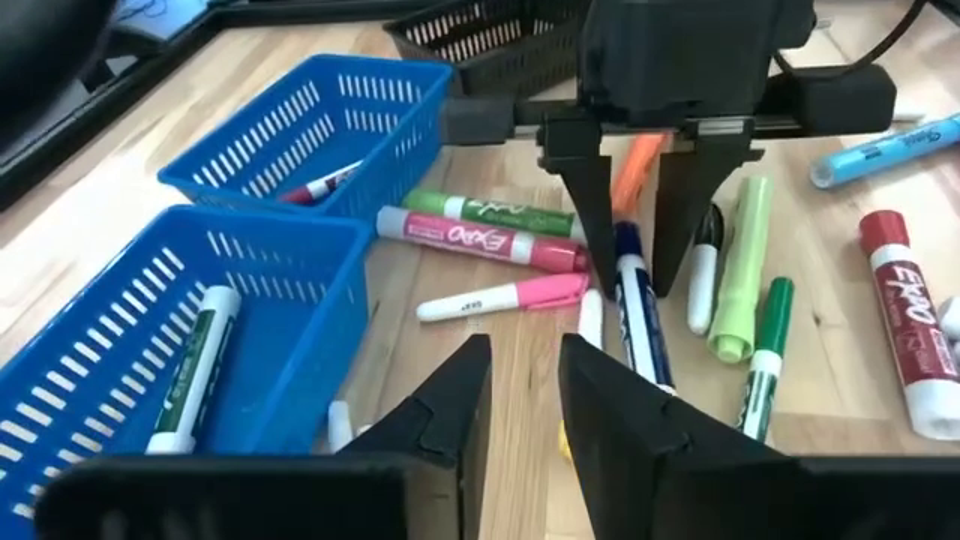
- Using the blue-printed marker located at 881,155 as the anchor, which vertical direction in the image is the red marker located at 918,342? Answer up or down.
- down
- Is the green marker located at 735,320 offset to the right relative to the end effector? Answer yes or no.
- yes
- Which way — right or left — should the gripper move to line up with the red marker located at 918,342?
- right
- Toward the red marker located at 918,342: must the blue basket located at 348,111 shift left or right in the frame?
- right
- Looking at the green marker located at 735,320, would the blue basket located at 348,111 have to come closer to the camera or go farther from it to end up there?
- closer
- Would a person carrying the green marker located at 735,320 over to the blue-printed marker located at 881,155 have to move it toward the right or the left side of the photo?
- right
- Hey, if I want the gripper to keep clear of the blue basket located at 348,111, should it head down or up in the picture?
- down
